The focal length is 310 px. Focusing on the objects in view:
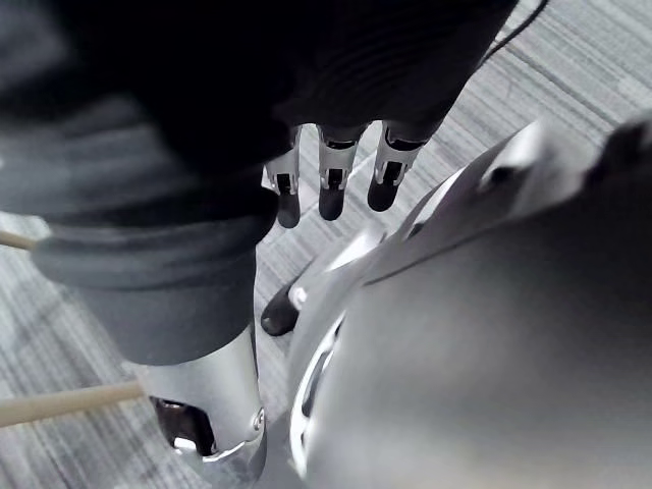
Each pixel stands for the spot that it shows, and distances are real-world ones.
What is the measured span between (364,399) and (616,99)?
2.815ft

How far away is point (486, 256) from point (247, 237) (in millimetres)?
71

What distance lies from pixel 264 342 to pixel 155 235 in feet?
1.91

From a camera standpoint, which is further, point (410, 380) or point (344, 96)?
point (410, 380)

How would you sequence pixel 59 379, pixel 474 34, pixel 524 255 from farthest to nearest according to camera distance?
pixel 59 379, pixel 524 255, pixel 474 34

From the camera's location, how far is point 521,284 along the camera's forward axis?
8.0 centimetres

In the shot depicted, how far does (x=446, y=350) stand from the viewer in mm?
87

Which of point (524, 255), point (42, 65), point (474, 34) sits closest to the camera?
point (42, 65)

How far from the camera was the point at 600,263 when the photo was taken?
0.07 metres

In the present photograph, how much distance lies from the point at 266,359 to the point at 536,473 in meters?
0.57

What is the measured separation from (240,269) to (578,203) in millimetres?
87

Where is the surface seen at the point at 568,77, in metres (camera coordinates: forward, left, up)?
(0.628, -0.526, 0.372)

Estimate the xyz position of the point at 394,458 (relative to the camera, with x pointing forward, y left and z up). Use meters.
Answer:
(0.088, -0.023, -0.058)

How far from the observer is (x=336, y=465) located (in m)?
0.11

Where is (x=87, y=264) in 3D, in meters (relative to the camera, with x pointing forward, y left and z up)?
(0.049, 0.037, -0.001)

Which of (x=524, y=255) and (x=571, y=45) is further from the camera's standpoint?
(x=571, y=45)

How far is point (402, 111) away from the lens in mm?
79

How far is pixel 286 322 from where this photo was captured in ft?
1.91

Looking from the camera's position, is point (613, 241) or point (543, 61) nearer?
point (613, 241)

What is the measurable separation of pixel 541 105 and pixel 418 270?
73.8cm

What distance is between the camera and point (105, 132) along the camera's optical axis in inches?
1.58

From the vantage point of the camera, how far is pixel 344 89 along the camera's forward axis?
63 mm

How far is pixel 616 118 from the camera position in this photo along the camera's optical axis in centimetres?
59.6
